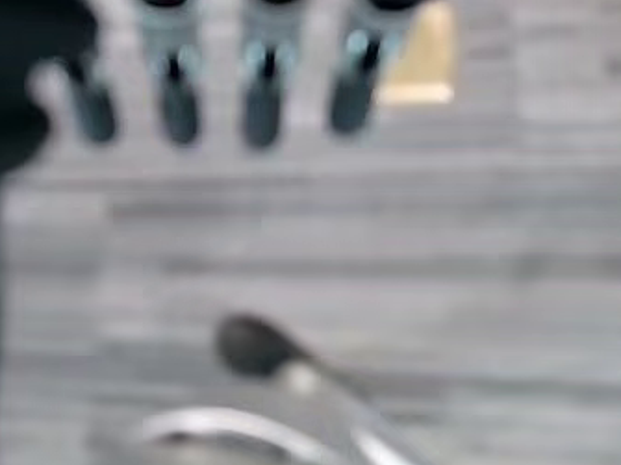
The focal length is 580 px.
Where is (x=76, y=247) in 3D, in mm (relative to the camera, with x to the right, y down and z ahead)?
(-261, 17, 626)

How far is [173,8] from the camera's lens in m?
0.115

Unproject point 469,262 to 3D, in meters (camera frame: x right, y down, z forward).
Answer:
(0.154, 0.029, 0.602)

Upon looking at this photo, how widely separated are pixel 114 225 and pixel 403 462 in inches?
15.10

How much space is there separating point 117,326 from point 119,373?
0.161 feet

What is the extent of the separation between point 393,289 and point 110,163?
339mm

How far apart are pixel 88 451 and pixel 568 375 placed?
0.485m

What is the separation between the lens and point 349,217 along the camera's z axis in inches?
24.00

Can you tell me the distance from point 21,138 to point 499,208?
577 mm

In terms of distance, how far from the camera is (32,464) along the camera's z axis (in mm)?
601

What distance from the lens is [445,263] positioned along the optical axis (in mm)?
602

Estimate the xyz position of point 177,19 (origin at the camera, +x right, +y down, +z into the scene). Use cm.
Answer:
(-2.8, -4.4, 11.9)

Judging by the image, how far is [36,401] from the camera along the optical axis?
60.9 cm

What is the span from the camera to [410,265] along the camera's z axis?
0.601 meters

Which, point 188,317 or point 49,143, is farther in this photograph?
point 188,317

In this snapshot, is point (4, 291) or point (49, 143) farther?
point (4, 291)

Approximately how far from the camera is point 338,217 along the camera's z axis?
61.0cm

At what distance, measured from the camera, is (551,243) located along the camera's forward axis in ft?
1.977

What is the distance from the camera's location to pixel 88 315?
2.010 ft

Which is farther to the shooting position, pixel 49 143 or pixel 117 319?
pixel 117 319

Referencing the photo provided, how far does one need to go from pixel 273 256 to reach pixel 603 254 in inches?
12.36
